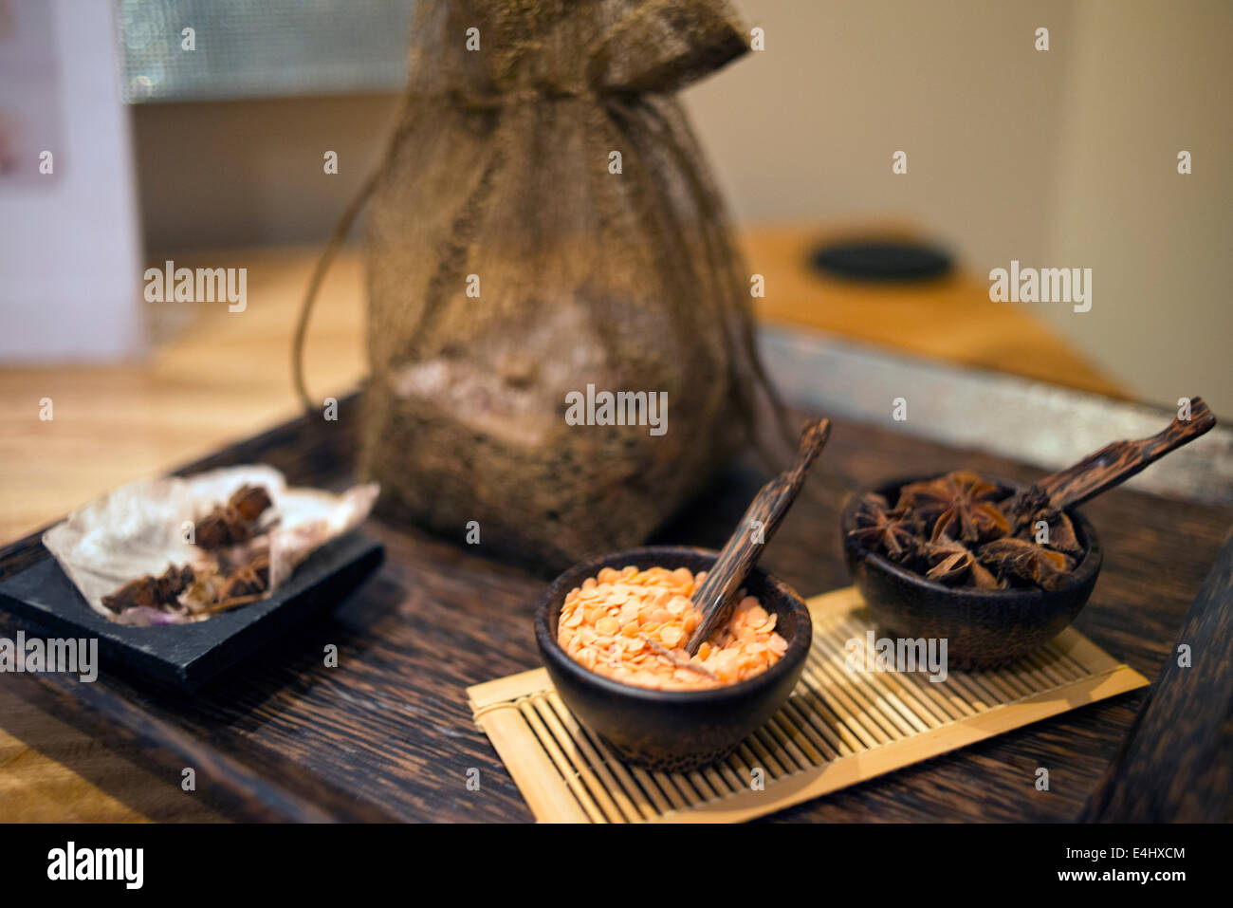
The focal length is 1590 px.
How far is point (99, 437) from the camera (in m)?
0.654
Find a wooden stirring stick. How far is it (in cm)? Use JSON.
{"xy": [755, 533], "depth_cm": 45.0}
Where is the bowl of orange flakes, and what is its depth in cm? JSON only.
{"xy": [652, 661], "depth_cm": 42.9}
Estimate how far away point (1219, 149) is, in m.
0.646
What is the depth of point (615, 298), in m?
0.536
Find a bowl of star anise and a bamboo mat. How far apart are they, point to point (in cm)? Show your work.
Bowl of star anise: at (970, 564), depth ≈ 45.5 cm
Bamboo mat: at (798, 735), depth ≈ 44.7 cm
Offset across the image ≈ 6.9 cm
Depth offset = 45.5 - 44.7 = 0.8 cm
Straight-line distance = √(offset across the image² + depth offset²) = √(6.9² + 0.8²) = 6.9 cm
